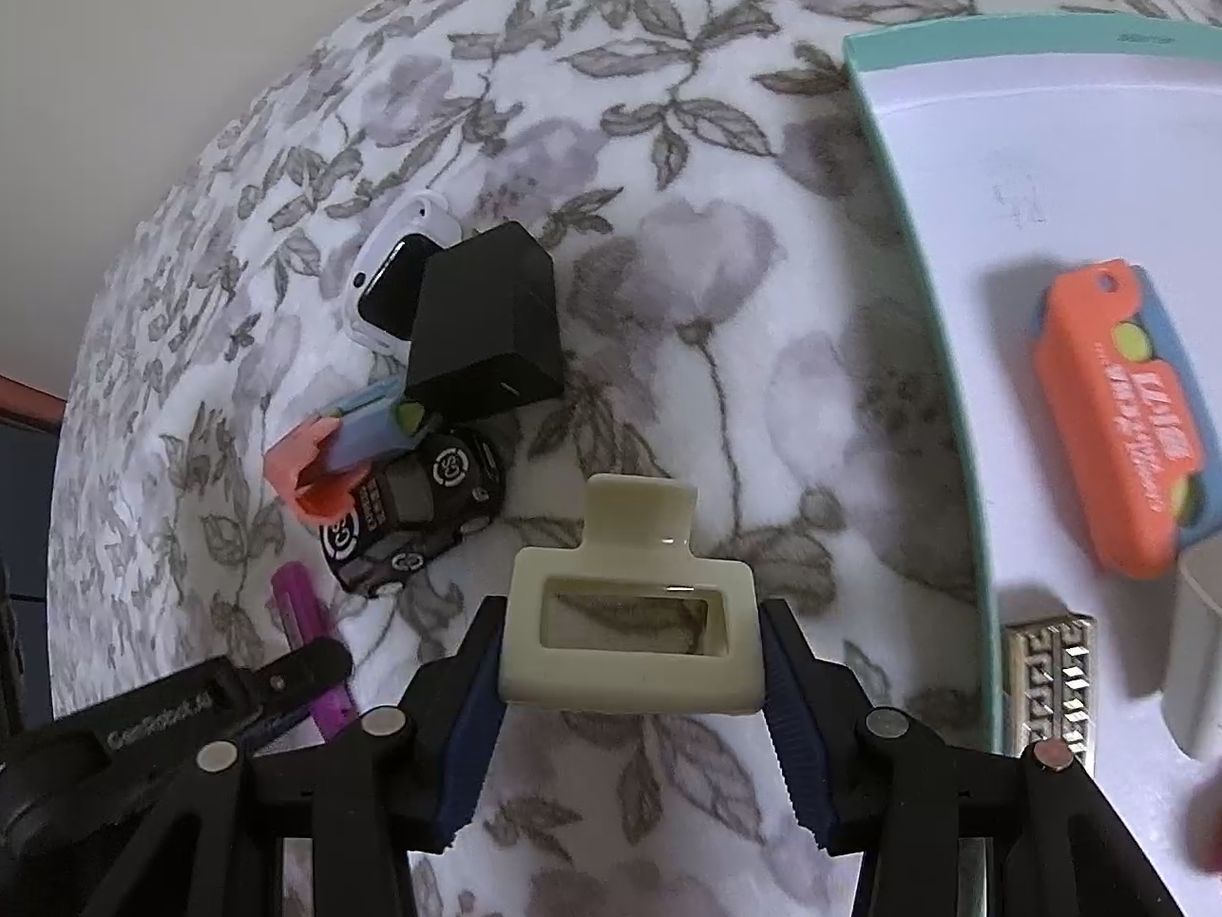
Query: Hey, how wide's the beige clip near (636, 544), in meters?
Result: 0.049
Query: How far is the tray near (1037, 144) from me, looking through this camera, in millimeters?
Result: 123
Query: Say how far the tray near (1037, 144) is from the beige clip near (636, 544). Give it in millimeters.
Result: 163
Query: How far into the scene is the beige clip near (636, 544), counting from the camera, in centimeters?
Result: 11.8
